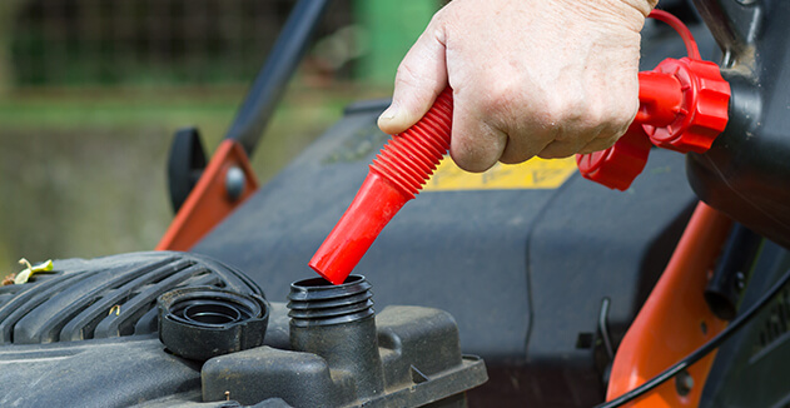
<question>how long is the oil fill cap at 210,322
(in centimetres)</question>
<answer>5.3 centimetres.</answer>
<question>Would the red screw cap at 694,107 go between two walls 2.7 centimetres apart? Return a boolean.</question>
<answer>False</answer>
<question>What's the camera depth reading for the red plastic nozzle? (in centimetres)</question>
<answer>64.0 centimetres.</answer>
